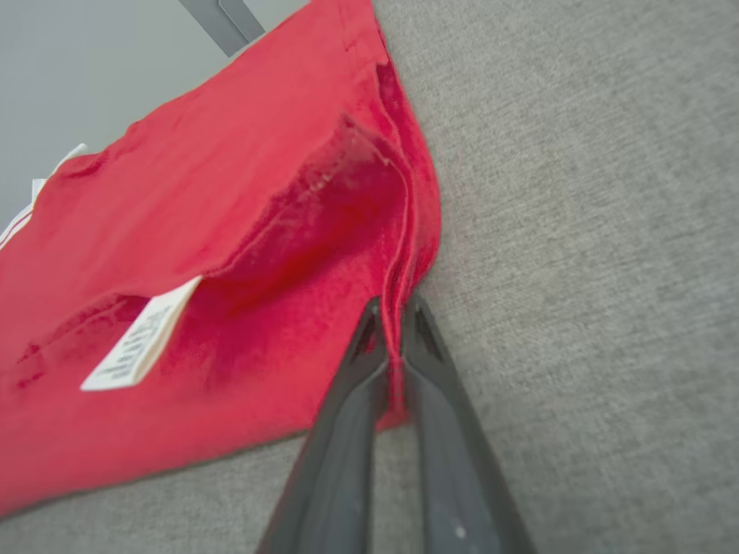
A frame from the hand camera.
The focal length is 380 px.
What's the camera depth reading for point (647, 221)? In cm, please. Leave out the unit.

8.6

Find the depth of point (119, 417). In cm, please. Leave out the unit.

14.1

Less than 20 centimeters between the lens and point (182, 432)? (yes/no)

yes

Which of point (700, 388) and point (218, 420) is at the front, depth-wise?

point (700, 388)

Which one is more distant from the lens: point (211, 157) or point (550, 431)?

point (211, 157)

